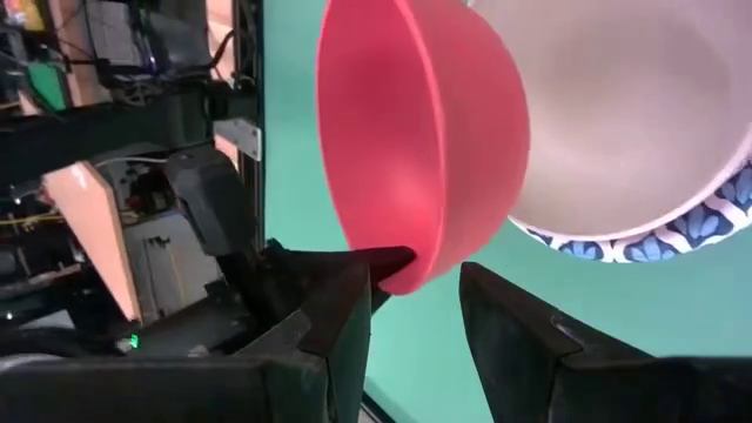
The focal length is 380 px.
Query: Give the depth of the blue-patterned bowl at pixel (719, 217) relative to the camera. Report lengths in mm. No need to be exact. Just the number.
Result: 196
Query: Where is the blue-patterned bowl at pixel (719, 217) left-right relative to the gripper fingers, and how far (mm)? No need to be exact.
Result: 167 to the right
Query: I need to know whether the plain cream-white bowl at pixel (636, 65) is less than 500 millimetres from the hand's fingertips. Write 1 for yes and 0 for no.
Result: 1
